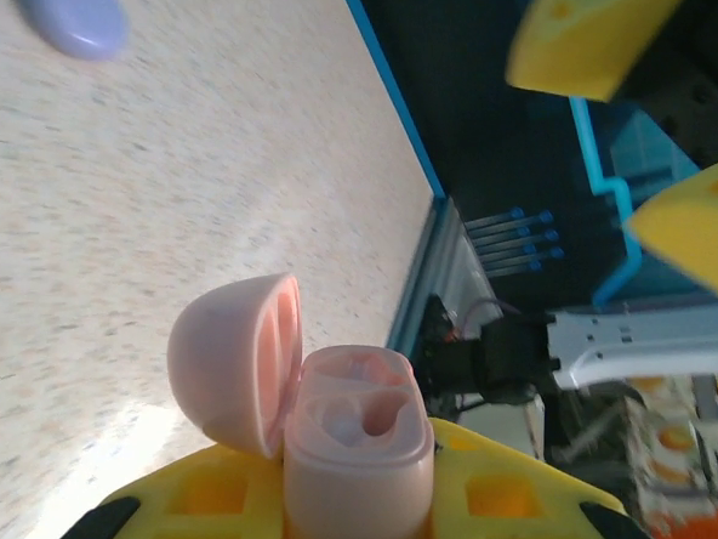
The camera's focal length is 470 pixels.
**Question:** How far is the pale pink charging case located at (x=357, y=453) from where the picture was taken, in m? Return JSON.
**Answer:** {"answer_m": 0.06}

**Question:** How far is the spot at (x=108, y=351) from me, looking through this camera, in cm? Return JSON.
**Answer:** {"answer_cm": 24}

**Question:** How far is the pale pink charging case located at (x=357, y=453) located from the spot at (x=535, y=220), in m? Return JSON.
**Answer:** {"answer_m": 0.74}

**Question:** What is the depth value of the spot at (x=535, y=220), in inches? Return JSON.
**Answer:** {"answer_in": 29}

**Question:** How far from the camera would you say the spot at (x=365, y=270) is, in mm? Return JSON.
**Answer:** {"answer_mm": 481}

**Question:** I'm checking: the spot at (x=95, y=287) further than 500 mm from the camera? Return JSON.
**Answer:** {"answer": false}

